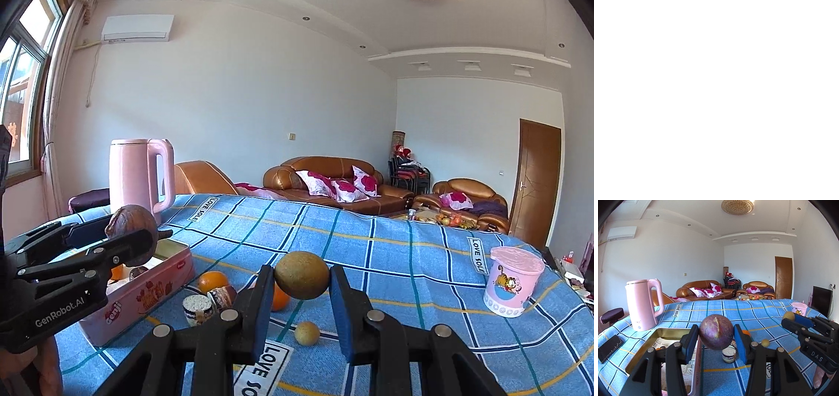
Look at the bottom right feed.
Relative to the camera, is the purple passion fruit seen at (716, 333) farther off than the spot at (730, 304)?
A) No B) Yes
A
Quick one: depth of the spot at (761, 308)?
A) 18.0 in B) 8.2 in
A
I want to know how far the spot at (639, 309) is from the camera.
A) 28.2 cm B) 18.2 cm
A
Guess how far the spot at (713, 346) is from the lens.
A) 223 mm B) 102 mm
B
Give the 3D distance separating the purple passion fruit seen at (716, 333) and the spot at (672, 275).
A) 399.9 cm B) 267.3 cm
B
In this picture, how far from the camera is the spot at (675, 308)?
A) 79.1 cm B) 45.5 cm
B
